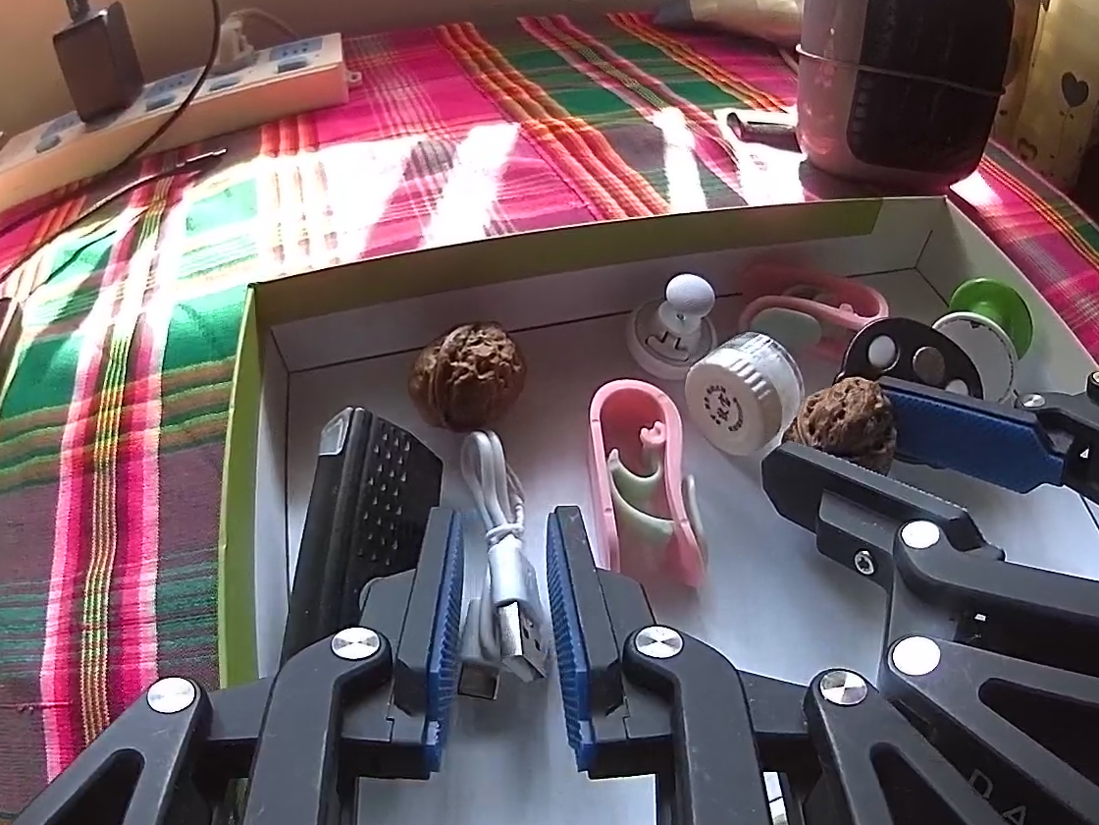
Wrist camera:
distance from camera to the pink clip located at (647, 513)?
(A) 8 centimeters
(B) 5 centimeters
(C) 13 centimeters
C
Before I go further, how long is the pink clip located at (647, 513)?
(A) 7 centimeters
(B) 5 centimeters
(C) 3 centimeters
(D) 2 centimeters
B
